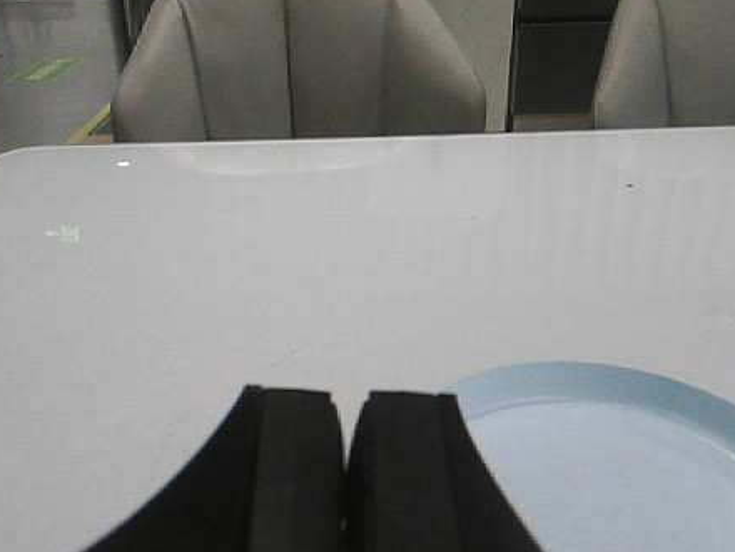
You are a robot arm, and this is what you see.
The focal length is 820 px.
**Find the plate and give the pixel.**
(652,512)

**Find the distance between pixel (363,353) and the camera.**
49.2 cm

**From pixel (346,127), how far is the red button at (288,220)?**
I can't find the red button in this picture.

